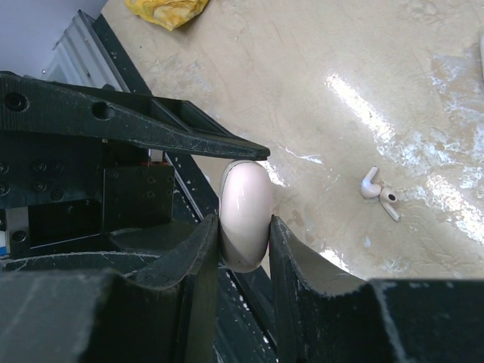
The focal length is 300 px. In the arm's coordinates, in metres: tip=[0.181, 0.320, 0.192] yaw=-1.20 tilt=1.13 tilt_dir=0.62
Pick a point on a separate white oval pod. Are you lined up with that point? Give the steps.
Separate white oval pod: at (246, 190)
Spot straight below the gripper: (327, 232)
Offset right in the picture ≈ 0.012 m, ignoring height (the point only appears left of the landing spot because of the viewpoint)
Offset up in the picture ≈ 0.011 m
Picture right, in the arm's axes = (cos(yaw), sin(yaw)) = (cos(-1.20), sin(-1.20)) = (0.362, -0.932)
Picture up, in the arm's axes = (-sin(yaw), cos(yaw)) = (0.932, 0.362)
Move = offset right * picture right + offset up * picture up = 0.012 * (0.362, -0.932) + 0.011 * (0.932, 0.362) = (0.015, -0.007) m
Goal = tip + move = (0.181, 0.320) + (0.015, -0.007) = (0.196, 0.313) m
Distance to move = sqrt(0.015^2 + (-0.007)^2) = 0.017 m
Lined up (within 0.02 m)? 0.017 < 0.02, so yes
